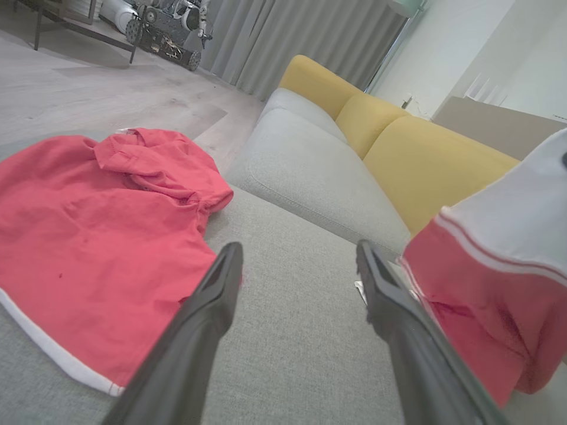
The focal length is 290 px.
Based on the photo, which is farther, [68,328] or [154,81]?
[154,81]

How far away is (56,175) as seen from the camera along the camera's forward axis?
0.262 m

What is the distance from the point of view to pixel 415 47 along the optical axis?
2.633 metres

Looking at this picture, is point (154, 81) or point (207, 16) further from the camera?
point (207, 16)

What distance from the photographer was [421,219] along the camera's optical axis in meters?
0.920

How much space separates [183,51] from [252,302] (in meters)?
3.308

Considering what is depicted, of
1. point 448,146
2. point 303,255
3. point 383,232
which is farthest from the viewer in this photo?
point 448,146

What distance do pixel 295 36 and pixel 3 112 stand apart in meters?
3.099

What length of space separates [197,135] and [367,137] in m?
0.987

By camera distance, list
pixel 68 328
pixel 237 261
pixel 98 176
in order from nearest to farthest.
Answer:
pixel 237 261 < pixel 68 328 < pixel 98 176

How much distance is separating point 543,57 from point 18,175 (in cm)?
226.3

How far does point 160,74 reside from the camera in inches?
90.90

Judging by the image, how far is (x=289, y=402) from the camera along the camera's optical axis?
0.674 feet

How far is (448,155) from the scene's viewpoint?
967mm

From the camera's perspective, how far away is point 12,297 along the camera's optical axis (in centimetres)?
17.5

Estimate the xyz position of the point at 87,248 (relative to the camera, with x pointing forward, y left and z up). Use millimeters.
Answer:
(227, 152, -28)

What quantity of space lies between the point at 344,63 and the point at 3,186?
3783 millimetres

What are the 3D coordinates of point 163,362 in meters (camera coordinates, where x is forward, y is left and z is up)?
(0.062, 0.026, -0.032)

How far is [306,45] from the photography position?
3.377 metres

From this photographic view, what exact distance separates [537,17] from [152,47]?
3.001 m

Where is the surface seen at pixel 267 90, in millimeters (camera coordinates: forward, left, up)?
(3599, 194, 1489)

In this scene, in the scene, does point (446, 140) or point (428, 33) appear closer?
point (446, 140)

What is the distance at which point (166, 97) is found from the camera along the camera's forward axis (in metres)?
1.916
